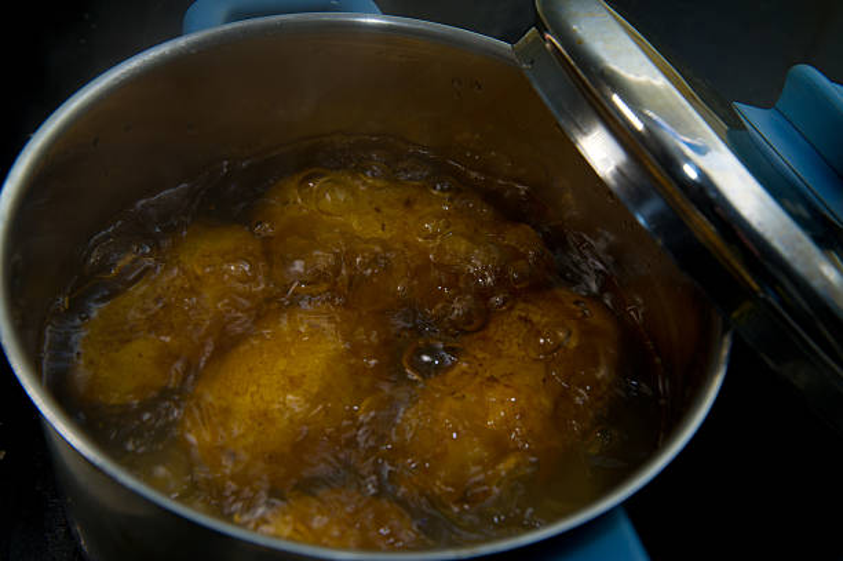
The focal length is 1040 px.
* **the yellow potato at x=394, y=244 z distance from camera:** 0.313 m
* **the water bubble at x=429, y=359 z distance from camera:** 0.294 m
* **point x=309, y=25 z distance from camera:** 0.301 m
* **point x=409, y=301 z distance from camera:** 0.307 m
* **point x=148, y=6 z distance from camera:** 0.396 m
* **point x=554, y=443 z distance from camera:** 0.274 m
